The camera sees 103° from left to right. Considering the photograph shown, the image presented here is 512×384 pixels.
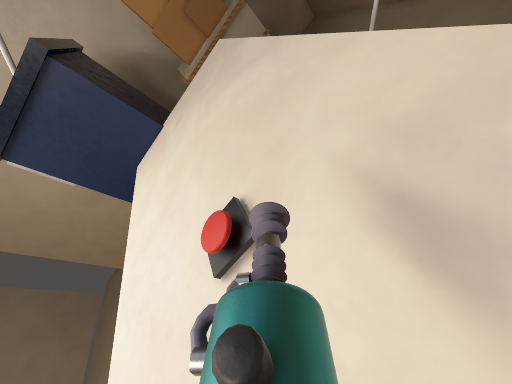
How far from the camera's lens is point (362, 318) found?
10.25 inches

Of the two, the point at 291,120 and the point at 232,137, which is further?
the point at 232,137

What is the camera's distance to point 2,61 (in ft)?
5.990

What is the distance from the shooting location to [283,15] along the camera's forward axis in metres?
2.432

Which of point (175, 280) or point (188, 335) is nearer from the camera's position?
point (188, 335)

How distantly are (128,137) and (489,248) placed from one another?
6.267 ft

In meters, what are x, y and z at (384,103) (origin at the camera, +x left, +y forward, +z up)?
(-0.227, 0.361, 0.156)

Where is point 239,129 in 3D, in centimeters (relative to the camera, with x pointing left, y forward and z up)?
(5.7, 70.6, 21.6)

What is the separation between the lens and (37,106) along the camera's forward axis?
4.267 ft

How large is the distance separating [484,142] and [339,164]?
17.8 cm

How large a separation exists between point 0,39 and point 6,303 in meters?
3.880

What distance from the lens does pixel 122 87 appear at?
173.1cm

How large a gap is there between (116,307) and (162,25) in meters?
3.788

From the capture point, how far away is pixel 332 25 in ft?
7.221

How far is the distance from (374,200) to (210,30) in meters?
1.871

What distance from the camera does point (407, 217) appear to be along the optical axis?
270 mm

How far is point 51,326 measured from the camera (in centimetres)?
317.9

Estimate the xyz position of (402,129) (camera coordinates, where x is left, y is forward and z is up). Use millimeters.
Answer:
(-230, 321, 98)

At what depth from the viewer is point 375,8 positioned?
0.806 metres

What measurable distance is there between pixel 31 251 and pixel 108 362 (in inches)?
73.11

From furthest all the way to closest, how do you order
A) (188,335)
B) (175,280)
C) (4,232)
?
(4,232), (175,280), (188,335)

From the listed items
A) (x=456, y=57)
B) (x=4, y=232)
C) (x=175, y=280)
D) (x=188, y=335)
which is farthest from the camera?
(x=4, y=232)

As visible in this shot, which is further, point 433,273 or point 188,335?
point 188,335
